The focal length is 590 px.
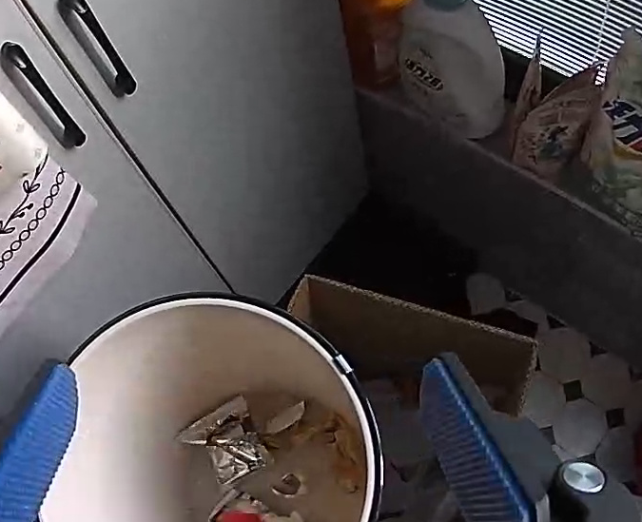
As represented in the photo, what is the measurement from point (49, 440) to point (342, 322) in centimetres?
63.0

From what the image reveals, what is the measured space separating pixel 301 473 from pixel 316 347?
0.758 ft

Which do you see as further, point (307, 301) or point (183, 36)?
point (307, 301)

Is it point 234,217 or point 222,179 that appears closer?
point 222,179

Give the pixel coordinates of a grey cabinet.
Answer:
[170, 11]

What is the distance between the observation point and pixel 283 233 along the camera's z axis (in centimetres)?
89.6

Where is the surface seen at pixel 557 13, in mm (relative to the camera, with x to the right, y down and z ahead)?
(307, -300, 646)

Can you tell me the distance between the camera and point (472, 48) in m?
0.66

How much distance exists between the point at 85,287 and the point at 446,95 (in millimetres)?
507

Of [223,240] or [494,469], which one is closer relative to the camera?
[494,469]

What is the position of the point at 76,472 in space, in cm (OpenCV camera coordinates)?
(-18.0, 16.5, 39.8)

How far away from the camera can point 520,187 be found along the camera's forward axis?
78.7 cm

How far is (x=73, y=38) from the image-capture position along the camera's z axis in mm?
403

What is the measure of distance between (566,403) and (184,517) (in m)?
0.73

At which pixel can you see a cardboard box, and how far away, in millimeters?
(398, 336), 700 millimeters

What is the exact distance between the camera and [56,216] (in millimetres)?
467

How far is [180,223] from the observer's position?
26.08 inches

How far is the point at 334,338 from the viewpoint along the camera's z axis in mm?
758

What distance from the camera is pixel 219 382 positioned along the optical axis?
20.88 inches
